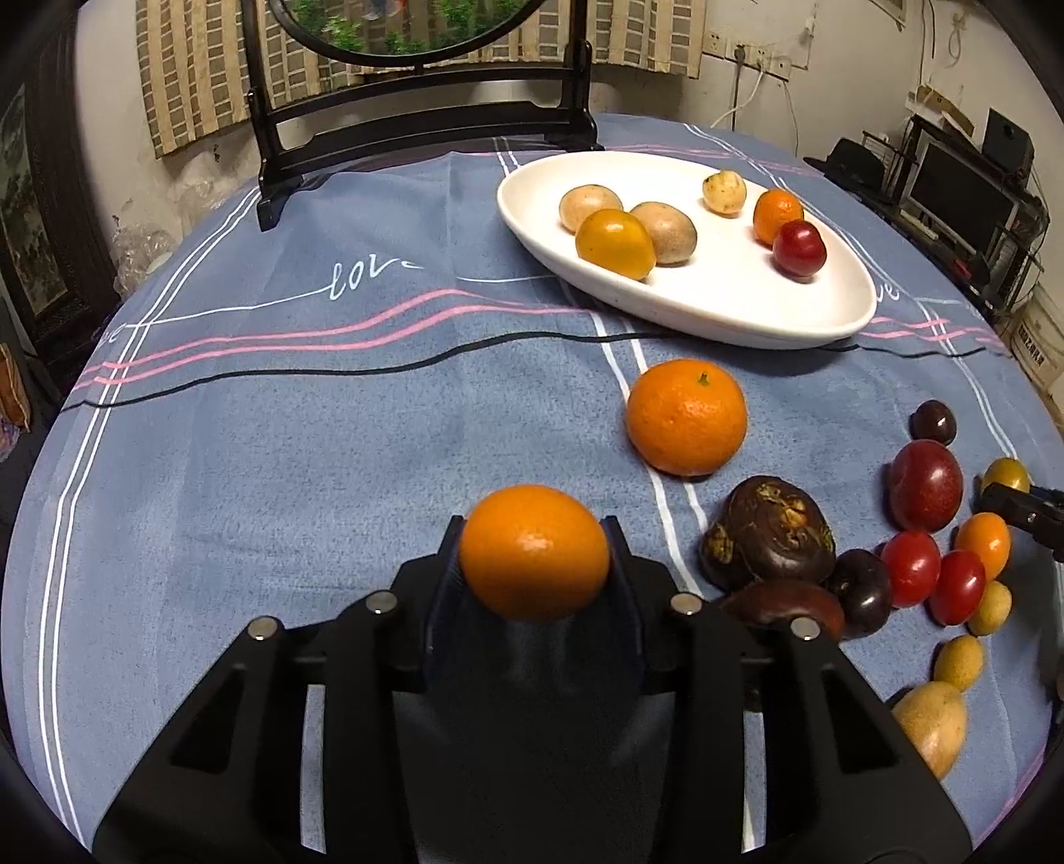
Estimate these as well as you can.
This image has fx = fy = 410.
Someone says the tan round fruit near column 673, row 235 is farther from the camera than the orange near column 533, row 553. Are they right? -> Yes.
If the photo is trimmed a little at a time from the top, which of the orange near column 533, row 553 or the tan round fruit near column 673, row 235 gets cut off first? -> The tan round fruit.
